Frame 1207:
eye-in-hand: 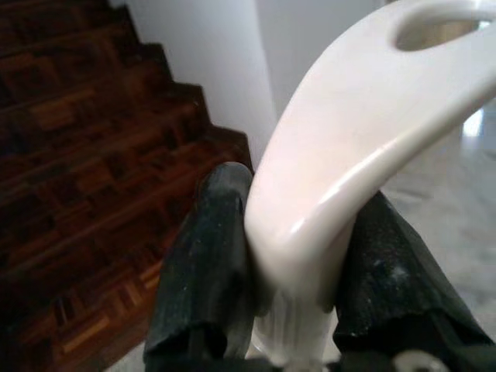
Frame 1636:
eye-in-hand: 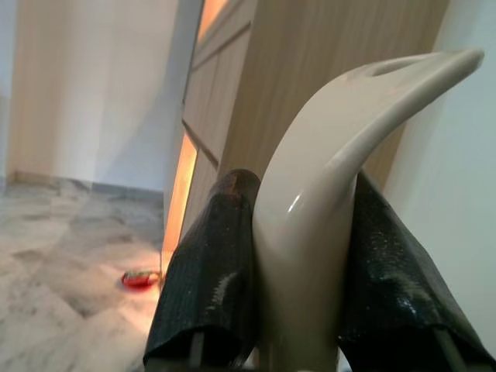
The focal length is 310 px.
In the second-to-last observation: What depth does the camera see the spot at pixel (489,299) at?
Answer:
84.8 cm
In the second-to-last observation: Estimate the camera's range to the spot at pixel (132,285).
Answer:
92.5 cm
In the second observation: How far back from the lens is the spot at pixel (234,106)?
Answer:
67.8 cm
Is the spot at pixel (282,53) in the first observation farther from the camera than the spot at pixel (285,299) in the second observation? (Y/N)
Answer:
Y
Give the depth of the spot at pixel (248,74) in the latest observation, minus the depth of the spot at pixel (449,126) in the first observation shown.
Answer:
61.1 cm
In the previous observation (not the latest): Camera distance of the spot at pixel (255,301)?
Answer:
6.8 cm
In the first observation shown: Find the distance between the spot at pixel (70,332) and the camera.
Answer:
84.6 cm
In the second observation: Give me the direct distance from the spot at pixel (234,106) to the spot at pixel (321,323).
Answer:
64.7 cm
